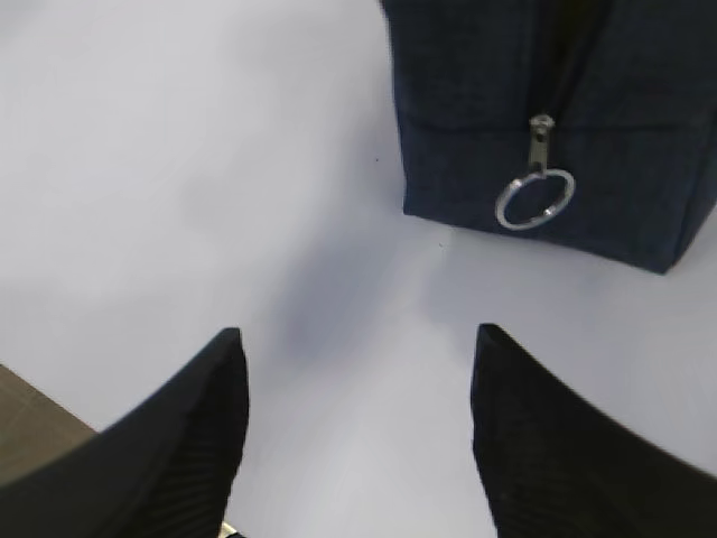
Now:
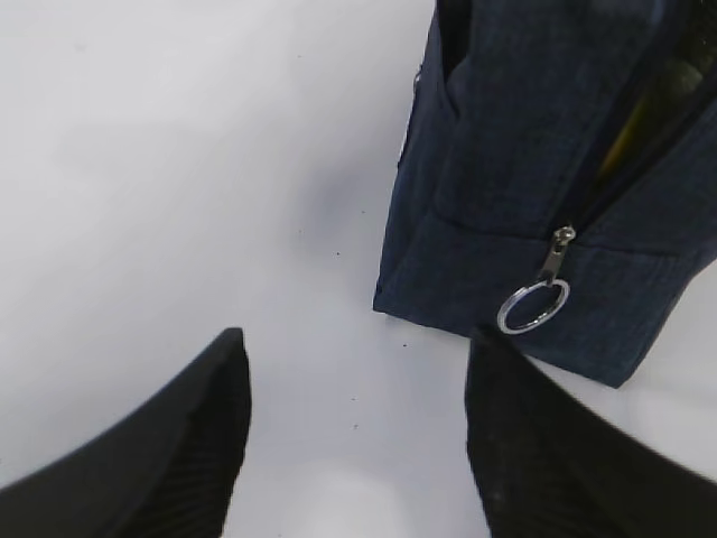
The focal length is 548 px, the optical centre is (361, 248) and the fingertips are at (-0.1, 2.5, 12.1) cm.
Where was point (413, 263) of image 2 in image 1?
[412, 168]
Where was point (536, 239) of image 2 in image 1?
[513, 130]
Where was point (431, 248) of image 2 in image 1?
[416, 156]
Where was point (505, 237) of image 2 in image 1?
[480, 134]
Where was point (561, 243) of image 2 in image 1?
[540, 132]
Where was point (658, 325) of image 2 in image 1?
[693, 203]
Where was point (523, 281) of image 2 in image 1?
[515, 174]
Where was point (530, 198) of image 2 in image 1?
[491, 90]
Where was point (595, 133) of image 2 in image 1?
[534, 11]
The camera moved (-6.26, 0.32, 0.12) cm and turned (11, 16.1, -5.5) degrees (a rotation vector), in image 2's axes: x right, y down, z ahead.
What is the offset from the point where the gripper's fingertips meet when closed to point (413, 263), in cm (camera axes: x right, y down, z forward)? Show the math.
In image 1: (412, 168)
Lens distortion: small
Corrected for the turn = (412, 168) rotated by (-11, -16.1, 5.5) degrees = (259, 272)
Shift in x = 259 - 413 = -154 px
Pixels from centre = 259 - 361 = -102 px
Depth = (focal length · move right - pixels from centre · move ahead) / shift = (548 · (-6.26) - (-102) · 0.12) / (-154) = (-3430.48 - (-12.24)) / (-154) = -3418.24 / (-154) = 22.2 cm
Right of the camera = (x - centre x) · depth / focal length = (413 - 361) · 22.2 / 548 = 2.1 cm
Down from the camera = (y - centre y) · depth / focal length = (263 - 248) · 22.2 / 548 = 0.6 cm
From the fingertips = (right, down, depth) - fingertips = (2.1, 0.6, 22.2) - (-0.1, 2.5, 12.1) = (2.2, -1.9, 10.1) cm
Between the fingers? no
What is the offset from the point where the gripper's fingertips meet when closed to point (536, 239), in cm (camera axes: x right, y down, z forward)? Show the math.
In image 1: (513, 130)
Lens distortion: small
Corrected for the turn = (513, 130) rotated by (-11, -16.1, 5.5) degrees = (359, 247)
Shift in x = 359 - 536 = -177 px
Pixels from centre = 359 - 361 = -2 px
Depth = (focal length · move right - pixels from centre · move ahead) / shift = (548 · (-6.26) - (-2) · 0.12) / (-177) = (-3430.48 - (-0.24)) / (-177) = -3430.24 / (-177) = 19.4 cm
Right of the camera = (x - centre x) · depth / focal length = (536 - 361) · 19.4 / 548 = 6.2 cm
Down from the camera = (y - centre y) · depth / focal length = (239 - 248) · 19.4 / 548 = -0.3 cm
From the fingertips = (right, down, depth) - fingertips = (6.2, -0.3, 19.4) - (-0.1, 2.5, 12.1) = (6.3, -2.8, 7.3) cm
Between the fingers? no
